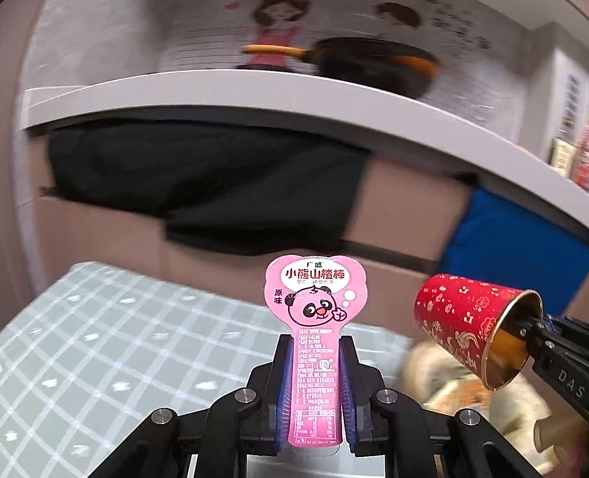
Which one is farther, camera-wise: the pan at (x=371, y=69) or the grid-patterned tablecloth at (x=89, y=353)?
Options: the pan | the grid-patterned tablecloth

the pan

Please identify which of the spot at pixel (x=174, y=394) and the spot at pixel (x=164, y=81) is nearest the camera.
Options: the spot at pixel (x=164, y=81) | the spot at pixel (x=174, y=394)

the spot at pixel (x=174, y=394)

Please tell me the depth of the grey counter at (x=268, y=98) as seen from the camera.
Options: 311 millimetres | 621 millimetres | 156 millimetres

311 millimetres

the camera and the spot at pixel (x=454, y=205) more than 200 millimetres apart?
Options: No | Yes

Yes

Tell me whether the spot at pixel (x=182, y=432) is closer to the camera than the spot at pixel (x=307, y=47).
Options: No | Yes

Yes

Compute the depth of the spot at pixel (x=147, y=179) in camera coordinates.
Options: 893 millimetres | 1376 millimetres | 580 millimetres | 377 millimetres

377 millimetres

